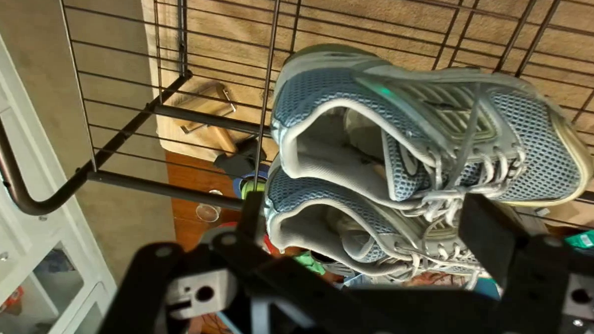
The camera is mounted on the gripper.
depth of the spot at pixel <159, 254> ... 10cm
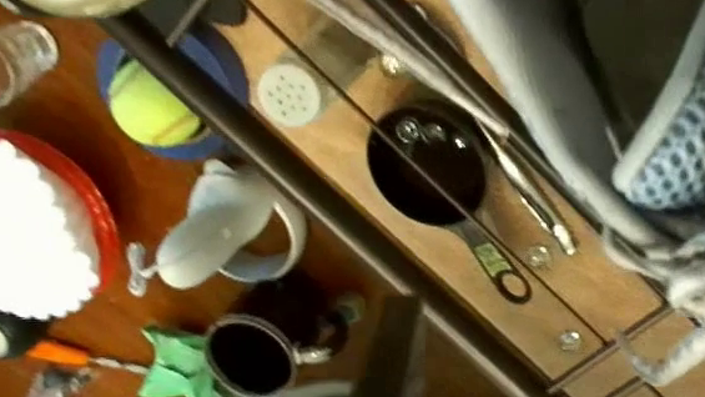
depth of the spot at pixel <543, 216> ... 64cm
